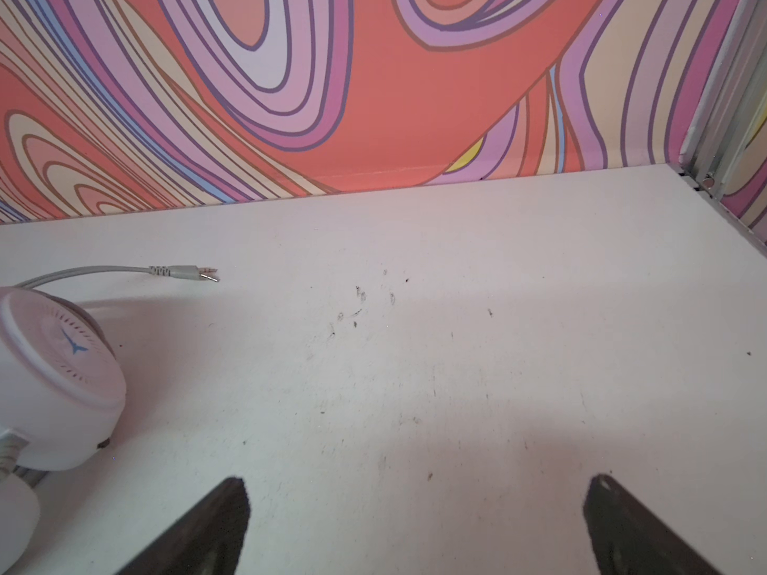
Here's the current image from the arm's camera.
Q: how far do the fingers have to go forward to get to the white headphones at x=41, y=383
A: 0.066m.
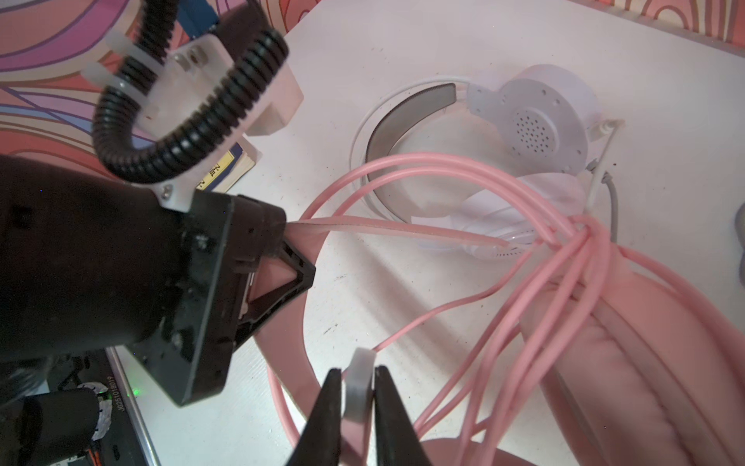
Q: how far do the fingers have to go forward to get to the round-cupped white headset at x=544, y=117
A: 0.170m.
